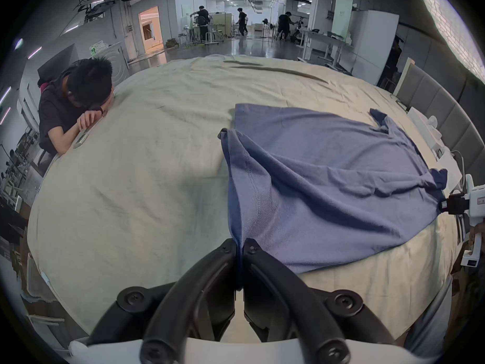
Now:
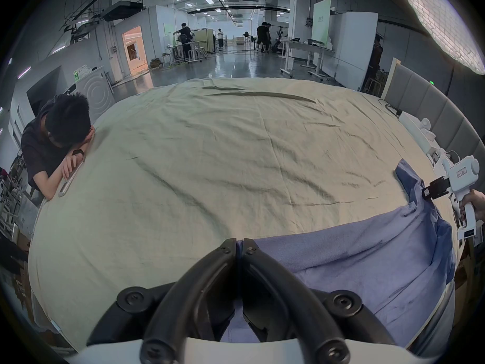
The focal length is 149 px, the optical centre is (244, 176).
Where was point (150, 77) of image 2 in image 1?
[164, 56]
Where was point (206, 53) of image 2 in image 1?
[224, 36]
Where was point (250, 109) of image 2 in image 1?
[269, 79]
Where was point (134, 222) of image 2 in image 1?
[157, 151]
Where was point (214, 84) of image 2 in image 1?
[235, 59]
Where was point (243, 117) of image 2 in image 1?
[263, 84]
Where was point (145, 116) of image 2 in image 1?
[168, 79]
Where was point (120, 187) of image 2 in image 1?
[145, 128]
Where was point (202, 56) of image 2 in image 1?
[219, 39]
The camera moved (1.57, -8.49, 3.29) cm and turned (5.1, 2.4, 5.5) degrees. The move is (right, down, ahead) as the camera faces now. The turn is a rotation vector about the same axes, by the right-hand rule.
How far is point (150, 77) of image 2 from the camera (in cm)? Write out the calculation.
Match in image 1: (164, 56)
Lens distortion: too large to triangulate
Estimated depth ~ 326.4 cm
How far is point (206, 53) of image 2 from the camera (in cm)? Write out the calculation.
Match in image 1: (224, 36)
Lens distortion: too large to triangulate
Estimated depth ~ 432.3 cm
